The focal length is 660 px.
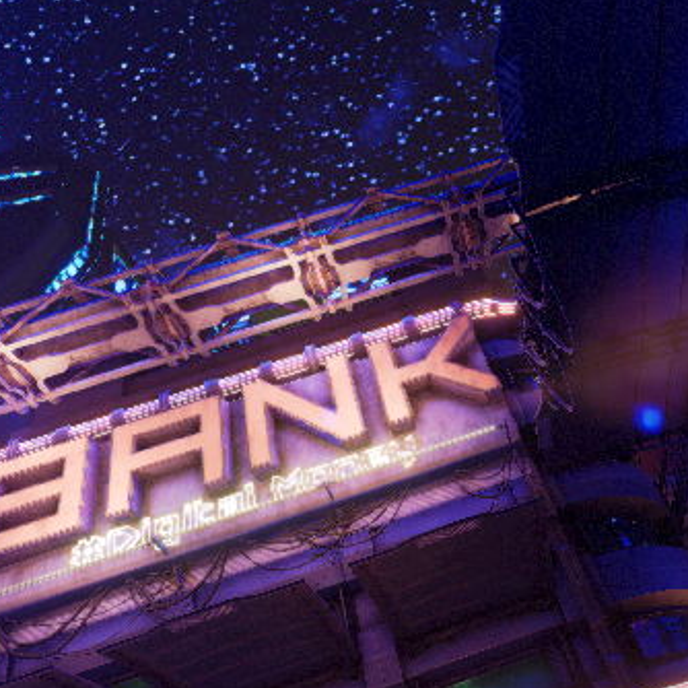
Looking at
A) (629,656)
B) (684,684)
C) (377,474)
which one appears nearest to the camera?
(684,684)

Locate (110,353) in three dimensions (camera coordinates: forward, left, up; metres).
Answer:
(23.30, 7.30, -0.47)

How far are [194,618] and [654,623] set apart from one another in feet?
35.3

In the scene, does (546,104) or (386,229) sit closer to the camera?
(546,104)

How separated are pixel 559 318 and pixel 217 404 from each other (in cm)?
1136

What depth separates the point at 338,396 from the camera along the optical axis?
64.7ft

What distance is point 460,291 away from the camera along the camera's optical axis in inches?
1036

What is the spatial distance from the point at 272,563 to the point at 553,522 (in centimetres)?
778

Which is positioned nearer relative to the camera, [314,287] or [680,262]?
[680,262]

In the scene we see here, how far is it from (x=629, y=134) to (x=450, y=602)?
10.6 metres

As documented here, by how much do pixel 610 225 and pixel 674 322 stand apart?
3451 millimetres

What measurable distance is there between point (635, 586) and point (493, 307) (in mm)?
10564

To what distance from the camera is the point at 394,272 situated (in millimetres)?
28996

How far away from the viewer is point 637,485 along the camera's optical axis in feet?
57.7

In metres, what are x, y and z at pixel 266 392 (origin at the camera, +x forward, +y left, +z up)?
(20.72, 2.17, -1.56)

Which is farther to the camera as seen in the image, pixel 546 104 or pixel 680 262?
pixel 680 262

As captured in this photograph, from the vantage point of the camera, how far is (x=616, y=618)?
14.7 metres

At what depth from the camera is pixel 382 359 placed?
20.3m

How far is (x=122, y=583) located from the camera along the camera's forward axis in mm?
18762

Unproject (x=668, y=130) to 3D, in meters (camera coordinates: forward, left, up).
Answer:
(11.08, -5.66, 3.70)

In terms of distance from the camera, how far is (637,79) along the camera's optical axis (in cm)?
1047

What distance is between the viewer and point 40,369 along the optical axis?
74.6 feet

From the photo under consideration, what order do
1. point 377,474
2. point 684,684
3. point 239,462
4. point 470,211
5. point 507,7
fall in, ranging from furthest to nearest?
point 470,211 → point 239,462 → point 377,474 → point 684,684 → point 507,7
